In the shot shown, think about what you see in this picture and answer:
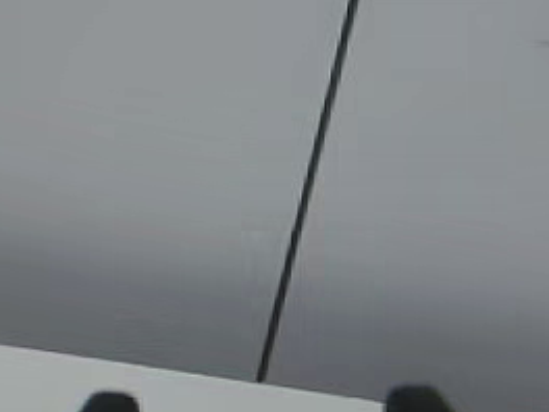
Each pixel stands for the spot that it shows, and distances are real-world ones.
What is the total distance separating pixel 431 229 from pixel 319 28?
0.15 metres

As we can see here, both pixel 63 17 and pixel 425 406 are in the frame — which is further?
pixel 63 17

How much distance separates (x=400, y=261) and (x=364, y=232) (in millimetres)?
32

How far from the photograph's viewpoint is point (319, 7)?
0.57 m

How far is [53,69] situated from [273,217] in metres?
0.16

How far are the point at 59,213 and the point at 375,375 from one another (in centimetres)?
23.9

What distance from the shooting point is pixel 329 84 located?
1.941 feet

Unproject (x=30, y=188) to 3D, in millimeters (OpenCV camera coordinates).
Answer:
(-149, -11, 620)

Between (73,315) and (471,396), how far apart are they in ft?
0.90

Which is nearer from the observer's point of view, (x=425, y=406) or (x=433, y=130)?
(x=425, y=406)

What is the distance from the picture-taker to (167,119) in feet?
1.97

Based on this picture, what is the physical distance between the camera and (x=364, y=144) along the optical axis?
61.2 cm

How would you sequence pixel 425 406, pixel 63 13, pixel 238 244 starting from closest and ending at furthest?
pixel 425 406, pixel 63 13, pixel 238 244

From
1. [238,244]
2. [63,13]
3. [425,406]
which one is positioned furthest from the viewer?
[238,244]

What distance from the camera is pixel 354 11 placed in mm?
570

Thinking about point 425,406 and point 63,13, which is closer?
point 425,406

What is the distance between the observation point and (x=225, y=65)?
0.58 metres

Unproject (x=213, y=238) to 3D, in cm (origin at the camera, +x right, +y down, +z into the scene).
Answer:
(-3.9, 2.0, 64.0)

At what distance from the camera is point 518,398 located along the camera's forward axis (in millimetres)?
712

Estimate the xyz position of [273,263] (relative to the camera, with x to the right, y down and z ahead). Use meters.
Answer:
(-0.001, 0.036, 0.651)

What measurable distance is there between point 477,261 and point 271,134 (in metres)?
0.16

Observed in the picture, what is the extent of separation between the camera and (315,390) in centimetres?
70.5

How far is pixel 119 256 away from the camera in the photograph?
646mm
